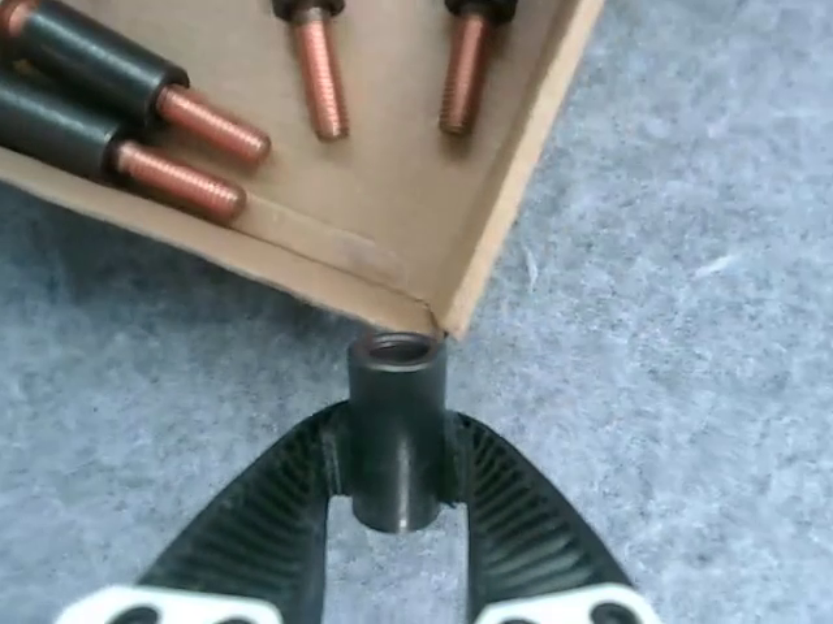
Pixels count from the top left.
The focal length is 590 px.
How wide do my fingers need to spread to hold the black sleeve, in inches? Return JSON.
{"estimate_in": 0.7}
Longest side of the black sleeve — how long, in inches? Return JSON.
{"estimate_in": 1.5}
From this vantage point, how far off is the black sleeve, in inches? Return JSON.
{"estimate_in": 4.1}
